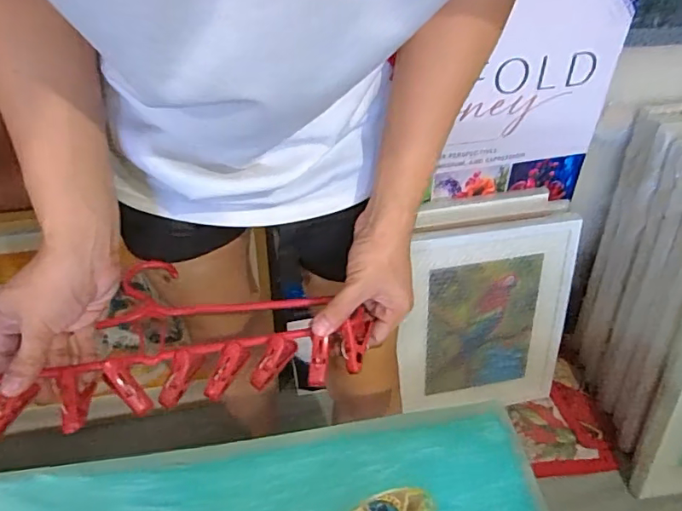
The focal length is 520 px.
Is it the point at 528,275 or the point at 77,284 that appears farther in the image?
the point at 528,275

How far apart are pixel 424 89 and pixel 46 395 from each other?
1.348 ft

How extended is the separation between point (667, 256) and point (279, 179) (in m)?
0.808

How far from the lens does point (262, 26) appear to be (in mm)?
256

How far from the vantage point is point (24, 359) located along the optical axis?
0.405 m

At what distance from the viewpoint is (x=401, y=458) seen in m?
0.411

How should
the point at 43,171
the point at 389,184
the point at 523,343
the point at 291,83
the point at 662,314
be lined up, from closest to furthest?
the point at 291,83 → the point at 43,171 → the point at 389,184 → the point at 662,314 → the point at 523,343

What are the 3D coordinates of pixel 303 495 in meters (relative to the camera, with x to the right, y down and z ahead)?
(-0.029, 0.181, 0.396)

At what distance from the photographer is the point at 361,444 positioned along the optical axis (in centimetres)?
42.1

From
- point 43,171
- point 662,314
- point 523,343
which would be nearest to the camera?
point 43,171

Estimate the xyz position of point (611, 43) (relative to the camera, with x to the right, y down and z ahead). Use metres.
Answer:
(0.440, -0.345, 0.846)

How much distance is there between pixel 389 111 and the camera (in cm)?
46.5

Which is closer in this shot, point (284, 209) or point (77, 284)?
point (77, 284)

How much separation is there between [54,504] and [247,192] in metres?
0.272

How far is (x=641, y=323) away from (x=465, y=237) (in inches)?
15.73

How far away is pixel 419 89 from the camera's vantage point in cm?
43.0

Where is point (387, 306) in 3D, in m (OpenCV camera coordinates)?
(0.043, 0.047, 0.484)

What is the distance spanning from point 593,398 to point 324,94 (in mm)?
1108

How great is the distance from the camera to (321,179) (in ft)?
1.629

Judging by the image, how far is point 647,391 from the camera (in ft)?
3.300

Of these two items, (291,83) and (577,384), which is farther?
(577,384)

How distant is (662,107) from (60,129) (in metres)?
0.965

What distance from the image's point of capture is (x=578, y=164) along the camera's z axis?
1.007 m
